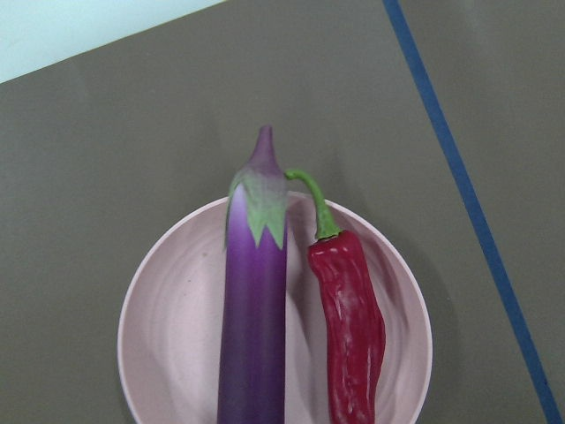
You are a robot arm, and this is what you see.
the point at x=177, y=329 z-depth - 11.1 in
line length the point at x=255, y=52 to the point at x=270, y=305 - 7.2 in
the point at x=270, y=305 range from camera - 8.8 in
